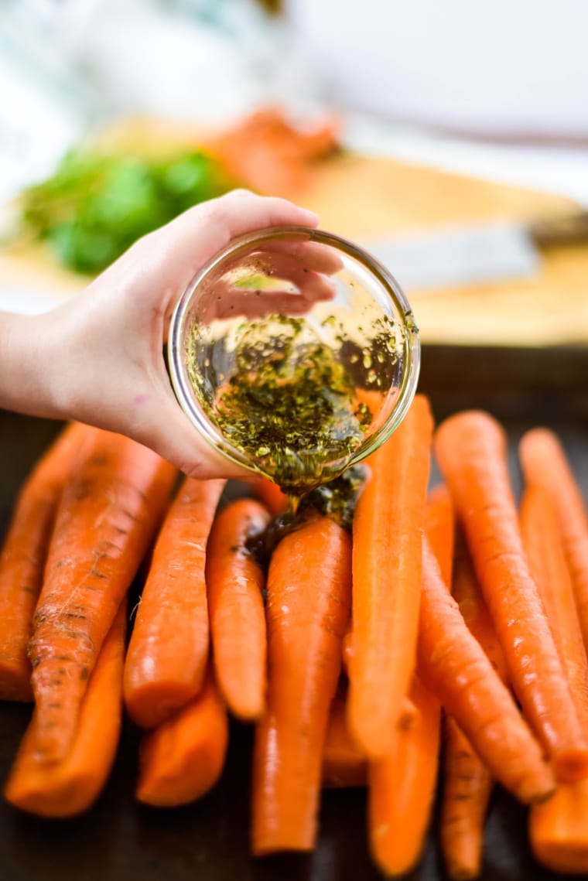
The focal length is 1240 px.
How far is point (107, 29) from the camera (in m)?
0.789
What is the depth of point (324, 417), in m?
0.408
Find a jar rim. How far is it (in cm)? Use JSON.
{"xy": [292, 236], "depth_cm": 39.6}
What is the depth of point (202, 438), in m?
0.375
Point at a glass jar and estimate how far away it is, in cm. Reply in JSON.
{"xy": [292, 353], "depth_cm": 43.0}
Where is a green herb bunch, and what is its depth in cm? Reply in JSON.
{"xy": [115, 201], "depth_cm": 59.9}
